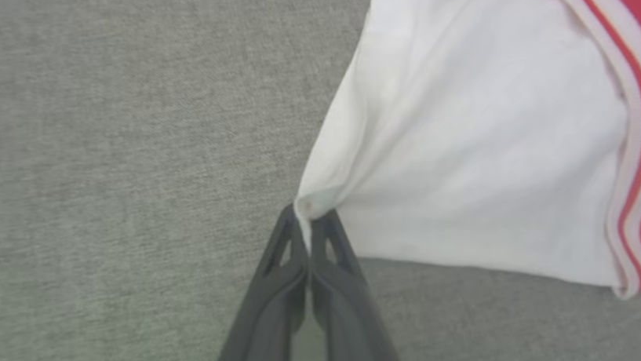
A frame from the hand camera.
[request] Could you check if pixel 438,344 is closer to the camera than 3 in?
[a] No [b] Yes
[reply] a
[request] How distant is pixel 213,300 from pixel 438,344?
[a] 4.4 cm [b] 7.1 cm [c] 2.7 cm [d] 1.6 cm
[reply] b
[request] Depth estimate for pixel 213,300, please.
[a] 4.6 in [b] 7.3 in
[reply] a
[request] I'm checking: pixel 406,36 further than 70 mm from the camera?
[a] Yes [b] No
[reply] a
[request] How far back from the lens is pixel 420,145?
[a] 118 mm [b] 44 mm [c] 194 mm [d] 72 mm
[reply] a
